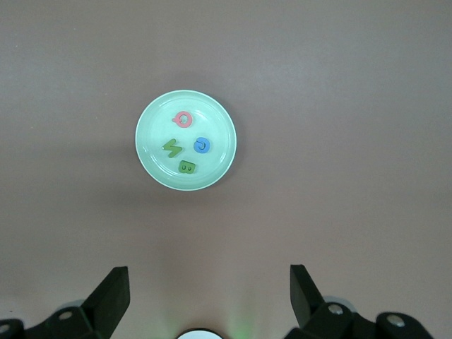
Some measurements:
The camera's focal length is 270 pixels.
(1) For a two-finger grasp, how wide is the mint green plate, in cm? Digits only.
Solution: 19.6
